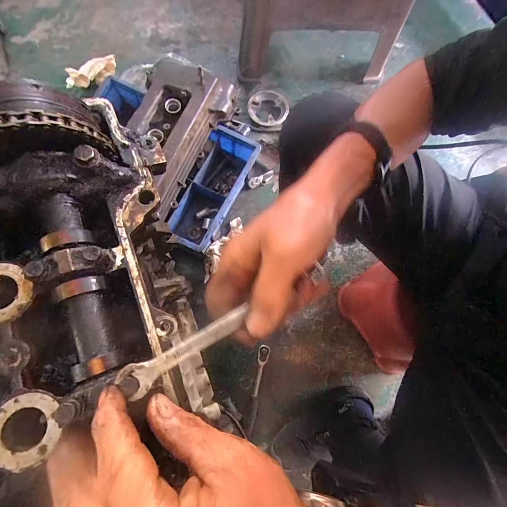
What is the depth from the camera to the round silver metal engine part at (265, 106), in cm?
85.1
